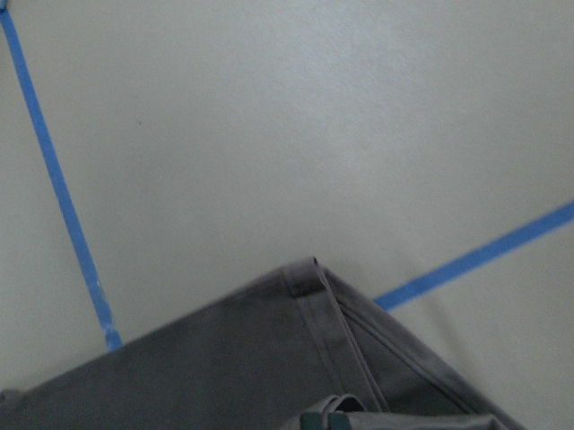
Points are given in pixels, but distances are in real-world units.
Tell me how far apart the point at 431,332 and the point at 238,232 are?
13.7cm

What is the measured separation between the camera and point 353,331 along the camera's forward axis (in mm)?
250

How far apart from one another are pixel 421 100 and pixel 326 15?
97mm

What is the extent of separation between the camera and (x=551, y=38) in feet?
0.899

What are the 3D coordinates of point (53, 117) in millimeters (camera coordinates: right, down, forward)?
(-185, -76, 326)

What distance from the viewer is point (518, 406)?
0.233 metres

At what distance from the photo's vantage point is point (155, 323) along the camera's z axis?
10.90 inches

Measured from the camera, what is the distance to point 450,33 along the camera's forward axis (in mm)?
286

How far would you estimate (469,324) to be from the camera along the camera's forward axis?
24.5 cm

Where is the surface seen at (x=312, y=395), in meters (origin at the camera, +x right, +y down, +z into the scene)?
(0.014, 0.108, 0.246)

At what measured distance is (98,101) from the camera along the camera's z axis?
32.2cm

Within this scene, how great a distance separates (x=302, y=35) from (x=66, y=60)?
7.59 inches

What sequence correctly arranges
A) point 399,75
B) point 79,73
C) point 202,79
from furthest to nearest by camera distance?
point 79,73 → point 202,79 → point 399,75

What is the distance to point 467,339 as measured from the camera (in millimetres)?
244

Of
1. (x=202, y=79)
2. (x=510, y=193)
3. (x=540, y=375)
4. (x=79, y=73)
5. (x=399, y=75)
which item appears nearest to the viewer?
(x=540, y=375)

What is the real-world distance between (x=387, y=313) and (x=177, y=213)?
156 mm

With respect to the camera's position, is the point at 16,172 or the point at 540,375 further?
the point at 16,172

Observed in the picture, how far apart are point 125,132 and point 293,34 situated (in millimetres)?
145

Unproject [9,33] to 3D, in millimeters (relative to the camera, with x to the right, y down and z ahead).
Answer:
(-237, -154, 351)

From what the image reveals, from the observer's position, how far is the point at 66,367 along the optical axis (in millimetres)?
281

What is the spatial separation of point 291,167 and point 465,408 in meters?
0.179

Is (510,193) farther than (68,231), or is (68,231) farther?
(68,231)

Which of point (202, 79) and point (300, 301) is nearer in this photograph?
point (300, 301)
